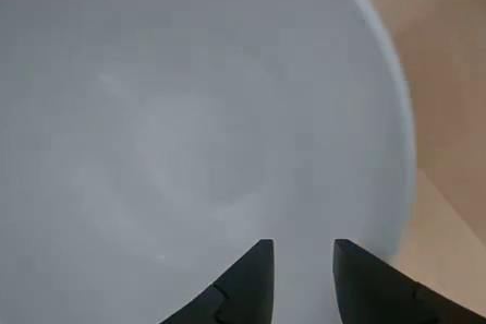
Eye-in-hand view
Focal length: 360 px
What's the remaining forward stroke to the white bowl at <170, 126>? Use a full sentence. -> Moving straight along its axis, the tool tip reaches the level of the white bowl at <170, 126> after 7.4 cm.
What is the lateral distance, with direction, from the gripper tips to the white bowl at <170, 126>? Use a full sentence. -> The left-right offset of the white bowl at <170, 126> with respect to the end effector is 6.1 cm to the left.
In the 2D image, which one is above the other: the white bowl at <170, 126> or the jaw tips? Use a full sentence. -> The white bowl at <170, 126> appears above the jaw tips in the 2D image.
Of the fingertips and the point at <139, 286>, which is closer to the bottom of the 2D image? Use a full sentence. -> The point at <139, 286> is nearer the bottom of the 2D image than the fingertips.
